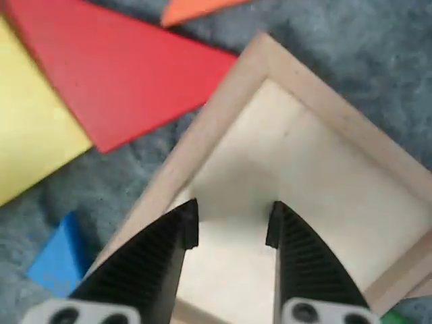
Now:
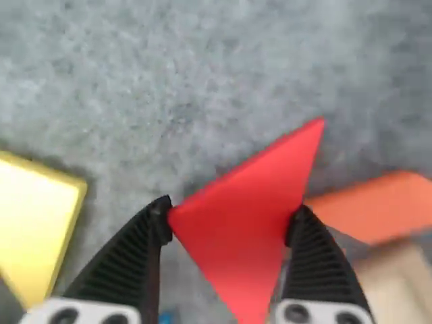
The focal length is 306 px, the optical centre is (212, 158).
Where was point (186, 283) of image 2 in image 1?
[93, 178]
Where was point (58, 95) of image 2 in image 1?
out of view
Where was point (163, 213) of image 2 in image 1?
on the gripper
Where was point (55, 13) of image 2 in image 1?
out of view
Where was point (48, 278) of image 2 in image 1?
out of view
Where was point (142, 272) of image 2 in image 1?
on the gripper
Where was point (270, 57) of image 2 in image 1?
out of view
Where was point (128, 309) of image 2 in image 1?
on the gripper
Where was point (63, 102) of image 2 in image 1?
out of view
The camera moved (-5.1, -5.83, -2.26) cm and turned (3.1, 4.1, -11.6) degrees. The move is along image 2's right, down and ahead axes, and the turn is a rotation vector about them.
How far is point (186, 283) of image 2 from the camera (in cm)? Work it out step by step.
Match in image 1: (93, 178)
Lens distortion: small
Without the rotation = (93, 178) rotated by (-3.1, -4.1, 11.6) degrees = (63, 168)
Parallax in x = 63 - 186 = -123 px
Pixels from centre = 63 - 212 = -149 px
Depth = (focal length * move right - pixels from centre * move ahead) / parallax = (306 * (-5.1) - (-149) * (-2.26)) / (-123) = (-1560.6 - 336.74) / (-123) = -1897.34 / (-123) = 15.4 cm
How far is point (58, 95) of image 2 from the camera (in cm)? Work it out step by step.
Match in image 1: out of view, so can't triangulate
Depth ≈ 13.6 cm
